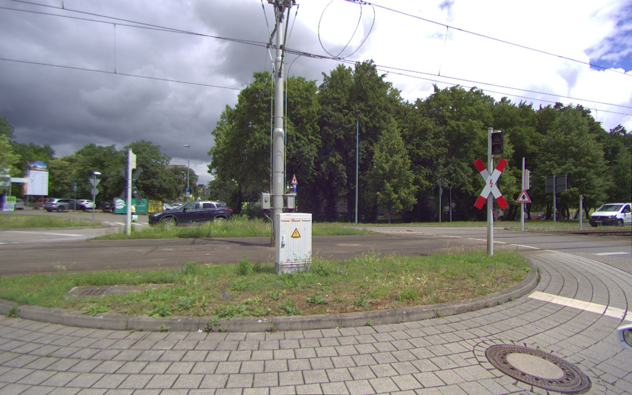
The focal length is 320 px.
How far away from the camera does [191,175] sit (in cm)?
7272

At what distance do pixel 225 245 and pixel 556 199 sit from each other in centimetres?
3389

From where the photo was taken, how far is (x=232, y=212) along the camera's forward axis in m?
15.6

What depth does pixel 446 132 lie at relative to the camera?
35909 millimetres

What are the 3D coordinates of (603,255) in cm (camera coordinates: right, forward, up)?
(811, 924, -152)

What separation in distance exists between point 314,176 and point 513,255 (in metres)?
25.6

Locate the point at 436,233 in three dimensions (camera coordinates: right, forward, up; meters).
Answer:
(5.39, 14.81, -1.49)

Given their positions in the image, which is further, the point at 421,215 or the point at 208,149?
the point at 421,215

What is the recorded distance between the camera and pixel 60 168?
52.3m

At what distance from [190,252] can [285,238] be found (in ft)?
13.7

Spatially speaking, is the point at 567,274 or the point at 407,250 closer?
the point at 567,274

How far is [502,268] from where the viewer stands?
6278mm

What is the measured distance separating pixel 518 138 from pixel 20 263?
42864 mm

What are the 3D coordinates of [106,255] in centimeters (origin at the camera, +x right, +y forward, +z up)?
(-517, 789, -131)

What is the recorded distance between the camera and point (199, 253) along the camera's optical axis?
8.55m

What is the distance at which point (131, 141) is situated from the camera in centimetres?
4203

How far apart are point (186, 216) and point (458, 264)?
15.0 meters

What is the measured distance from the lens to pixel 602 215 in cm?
2538

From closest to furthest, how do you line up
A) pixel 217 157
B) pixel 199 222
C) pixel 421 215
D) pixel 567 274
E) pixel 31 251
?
pixel 567 274, pixel 31 251, pixel 199 222, pixel 217 157, pixel 421 215

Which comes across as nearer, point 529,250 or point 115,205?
point 529,250

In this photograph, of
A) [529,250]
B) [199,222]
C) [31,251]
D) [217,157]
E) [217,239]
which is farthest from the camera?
[217,157]

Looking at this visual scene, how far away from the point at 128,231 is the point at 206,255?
584cm

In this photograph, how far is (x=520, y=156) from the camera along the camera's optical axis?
41.3 metres
